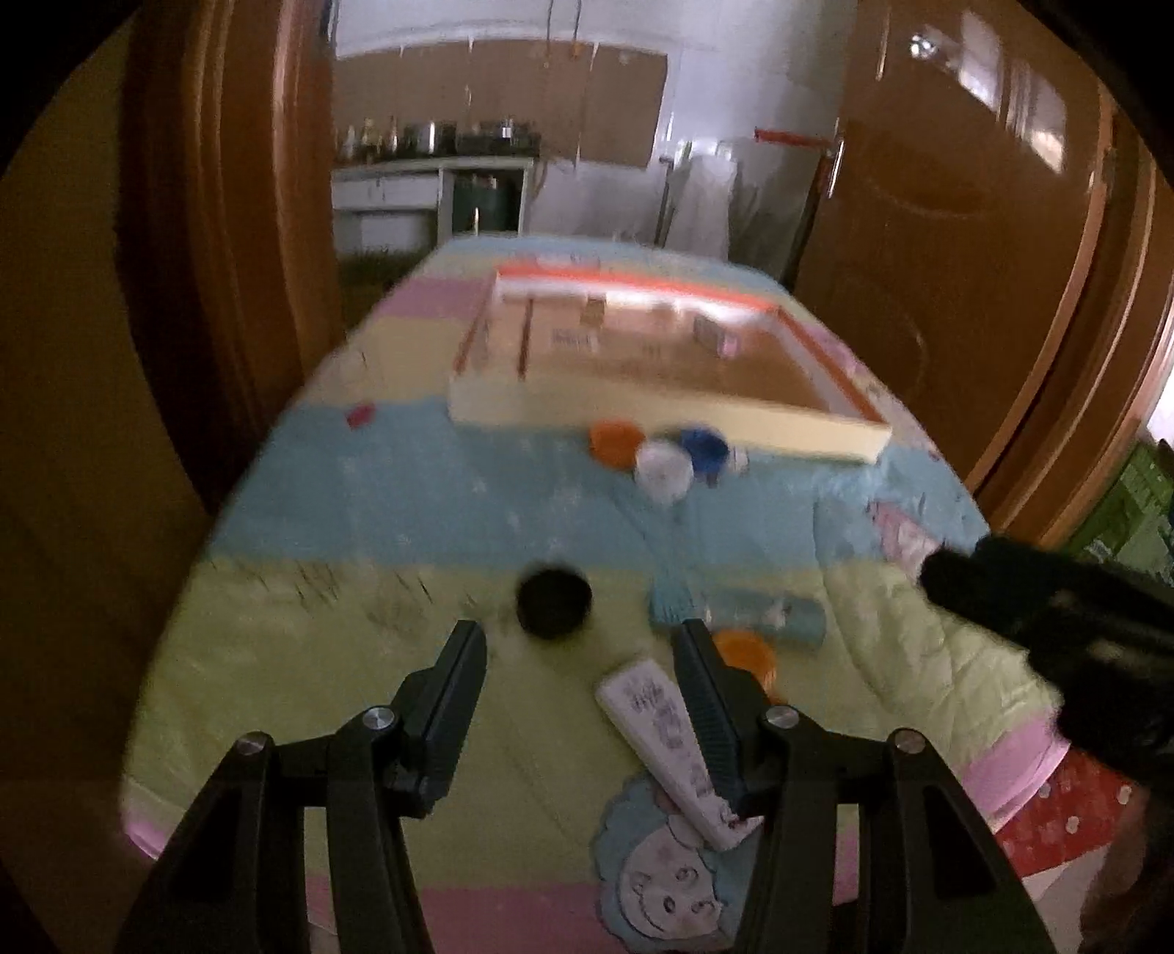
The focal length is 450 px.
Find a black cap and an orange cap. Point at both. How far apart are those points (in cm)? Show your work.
Black cap: pixel (552, 600), depth ≈ 17.2 cm
Orange cap: pixel (745, 654), depth ≈ 16.1 cm
Offset across the image ≈ 7.8 cm
Depth offset = 17.2 - 16.1 = 1.1 cm
Distance = √(offset across the image² + depth offset²) = √(7.8² + 1.1²) = 7.9 cm
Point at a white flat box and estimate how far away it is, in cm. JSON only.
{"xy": [672, 742], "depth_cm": 13.7}
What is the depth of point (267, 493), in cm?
19.6
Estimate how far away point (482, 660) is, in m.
0.112
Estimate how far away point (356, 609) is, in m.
0.163
